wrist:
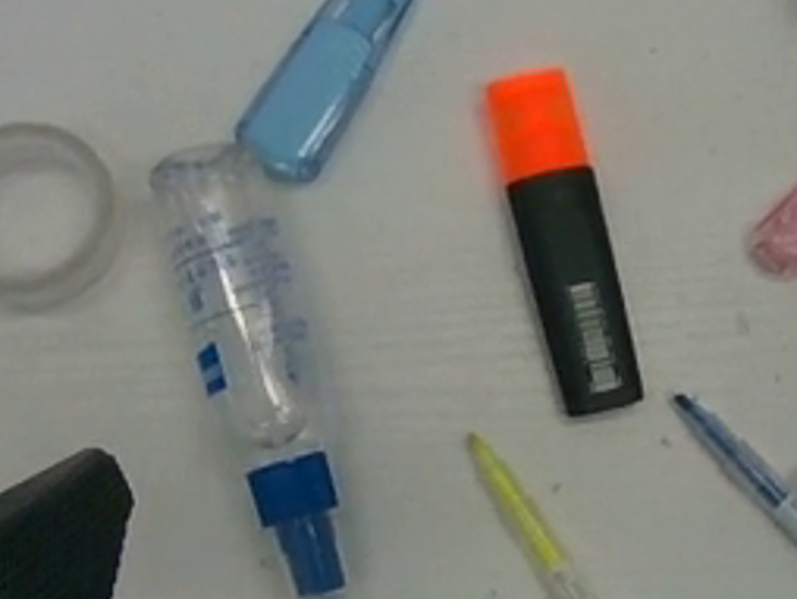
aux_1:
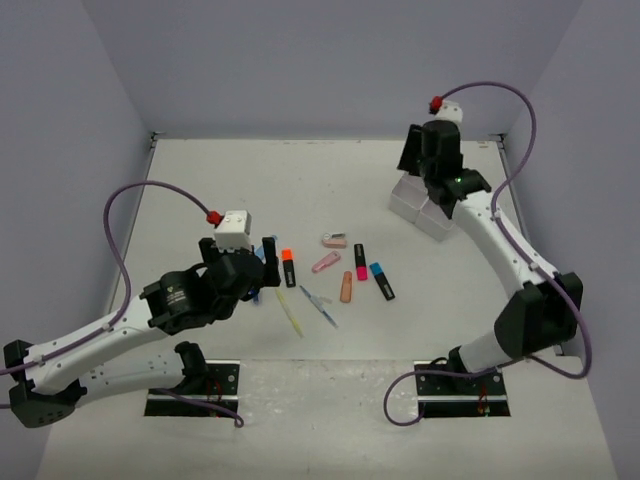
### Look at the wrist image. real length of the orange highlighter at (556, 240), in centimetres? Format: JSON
{"answer_cm": 10.6}

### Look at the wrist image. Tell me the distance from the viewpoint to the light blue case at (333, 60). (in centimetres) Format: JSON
{"answer_cm": 36.4}

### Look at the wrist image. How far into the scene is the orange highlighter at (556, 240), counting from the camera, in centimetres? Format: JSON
{"answer_cm": 36.3}

